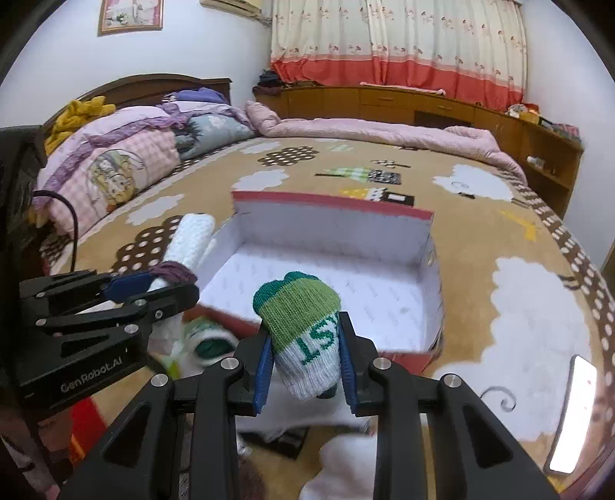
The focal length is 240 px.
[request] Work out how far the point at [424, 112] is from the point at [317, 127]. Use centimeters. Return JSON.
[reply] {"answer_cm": 140.4}
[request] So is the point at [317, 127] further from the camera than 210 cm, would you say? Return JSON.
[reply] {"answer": false}
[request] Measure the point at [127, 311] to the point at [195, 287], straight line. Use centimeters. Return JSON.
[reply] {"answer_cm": 6.0}
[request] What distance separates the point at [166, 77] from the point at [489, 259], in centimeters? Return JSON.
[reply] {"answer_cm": 203.1}
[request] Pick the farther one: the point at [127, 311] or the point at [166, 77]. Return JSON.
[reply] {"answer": "point at [166, 77]"}
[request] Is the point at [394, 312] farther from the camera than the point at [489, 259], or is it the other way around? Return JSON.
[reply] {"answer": "point at [489, 259]"}
